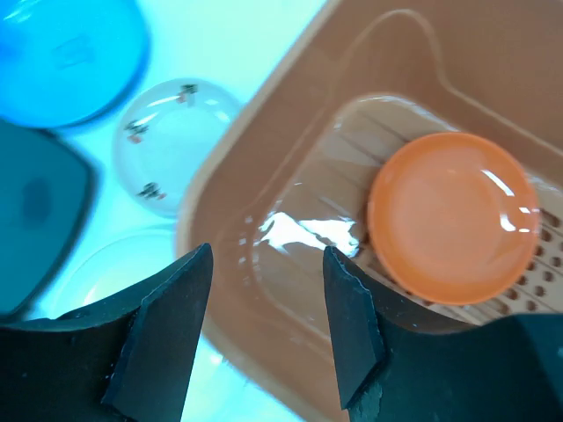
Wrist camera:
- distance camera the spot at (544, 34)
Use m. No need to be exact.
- 0.22 m
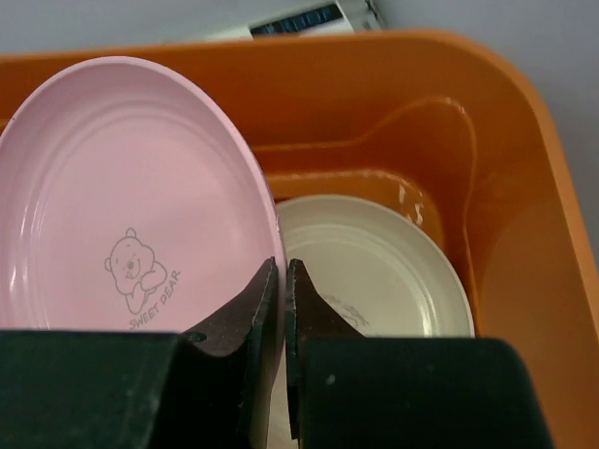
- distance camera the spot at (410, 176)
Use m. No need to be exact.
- 0.33 m
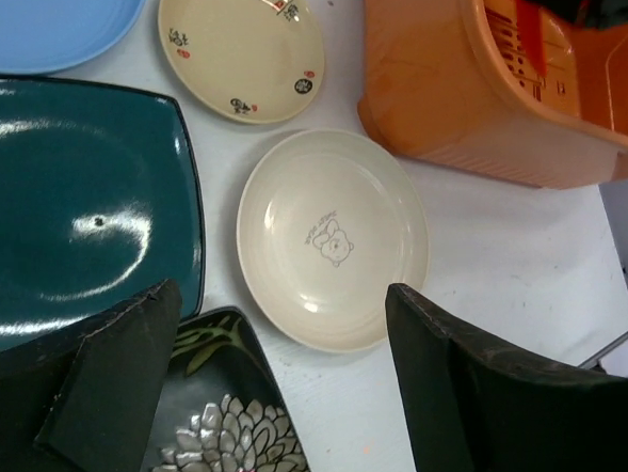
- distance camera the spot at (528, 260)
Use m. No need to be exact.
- 0.53 m
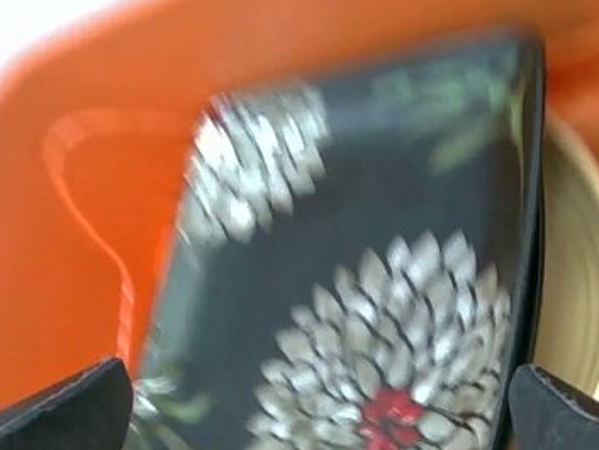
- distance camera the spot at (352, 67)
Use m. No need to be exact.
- 0.30 m
